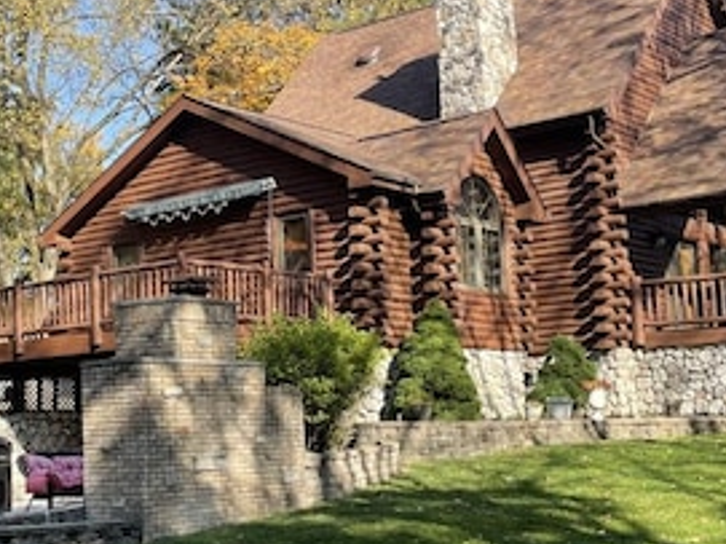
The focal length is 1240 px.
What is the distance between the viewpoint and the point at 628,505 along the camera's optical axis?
1387 centimetres

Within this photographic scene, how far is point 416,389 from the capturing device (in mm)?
19877

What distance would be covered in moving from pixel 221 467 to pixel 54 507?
266cm

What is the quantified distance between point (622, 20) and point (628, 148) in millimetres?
2965

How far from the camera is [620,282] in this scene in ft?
76.8

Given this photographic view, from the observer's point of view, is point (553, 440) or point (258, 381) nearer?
point (258, 381)

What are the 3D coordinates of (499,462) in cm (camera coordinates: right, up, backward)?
(187, -263, -1726)

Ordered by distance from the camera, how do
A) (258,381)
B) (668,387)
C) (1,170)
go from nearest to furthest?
(258,381) < (668,387) < (1,170)

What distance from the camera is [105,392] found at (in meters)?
13.6

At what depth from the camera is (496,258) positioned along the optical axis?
23.6 m

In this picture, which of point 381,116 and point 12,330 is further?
point 381,116

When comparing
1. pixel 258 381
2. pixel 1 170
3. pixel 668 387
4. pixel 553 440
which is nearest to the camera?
pixel 258 381

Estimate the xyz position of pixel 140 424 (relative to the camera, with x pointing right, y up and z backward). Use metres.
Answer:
(-2.46, -1.69, -13.50)

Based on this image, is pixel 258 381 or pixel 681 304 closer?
pixel 258 381

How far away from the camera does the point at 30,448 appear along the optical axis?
23.6m

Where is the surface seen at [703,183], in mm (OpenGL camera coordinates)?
(6009, 1560, -22597)

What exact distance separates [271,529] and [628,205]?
12213 millimetres

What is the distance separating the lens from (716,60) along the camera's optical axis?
26135 millimetres

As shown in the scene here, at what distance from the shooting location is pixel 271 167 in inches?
891

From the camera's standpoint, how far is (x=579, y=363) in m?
22.4

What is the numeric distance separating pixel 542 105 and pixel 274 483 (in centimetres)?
1179

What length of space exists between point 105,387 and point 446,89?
13312mm

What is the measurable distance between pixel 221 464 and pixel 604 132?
12.2 meters
